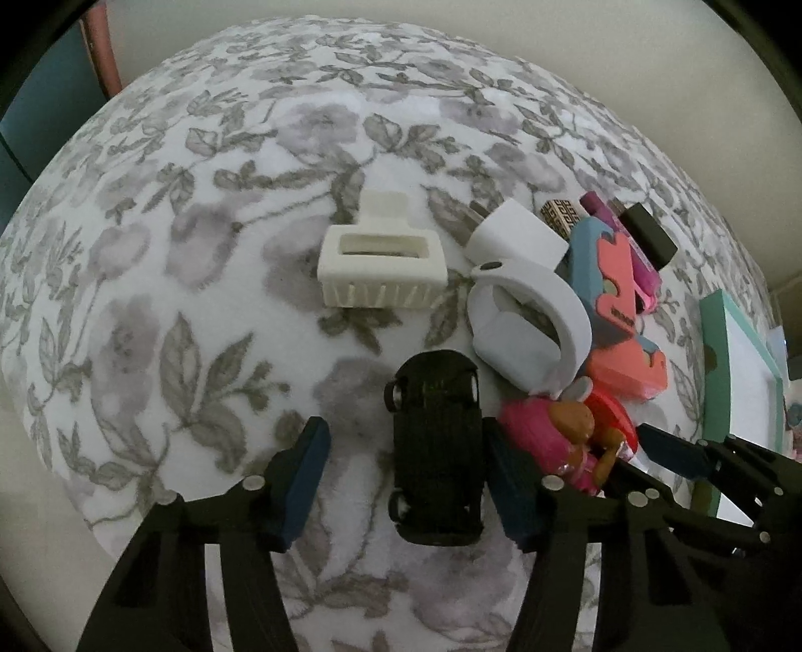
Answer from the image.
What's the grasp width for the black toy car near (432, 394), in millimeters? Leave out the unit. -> 30
